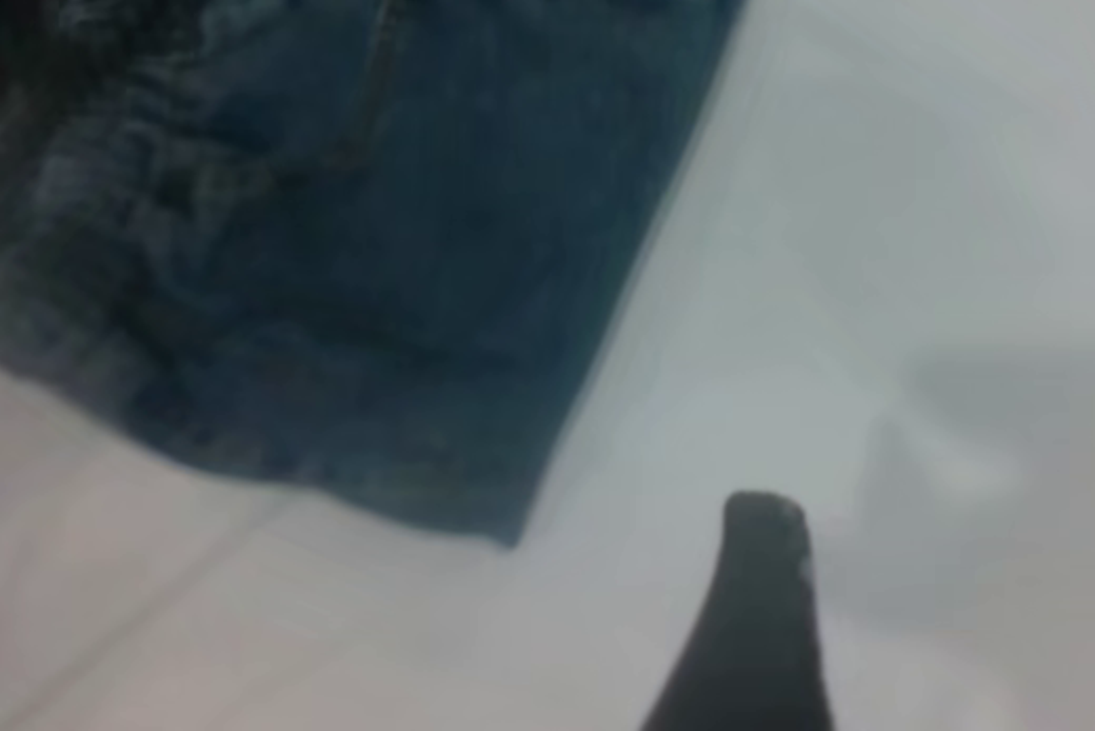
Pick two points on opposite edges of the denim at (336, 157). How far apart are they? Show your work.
Physical size ≈ 22.1 cm
Opposite edges: (124, 66), (623, 280)
Apparent size = √((623 − 124)² + (280 − 66)²) = 543 px
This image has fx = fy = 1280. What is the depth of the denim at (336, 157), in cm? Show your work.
Depth = focal length × physical size / apparent size = 1280 × 22.1 / 543 = 52.1 cm
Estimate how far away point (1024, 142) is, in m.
0.464
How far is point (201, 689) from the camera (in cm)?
48.4
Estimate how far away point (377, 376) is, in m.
0.475
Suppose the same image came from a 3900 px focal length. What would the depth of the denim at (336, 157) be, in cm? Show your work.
Depth = focal length × physical size / apparent size = 3900 × 22.1 / 543 = 158.7 cm
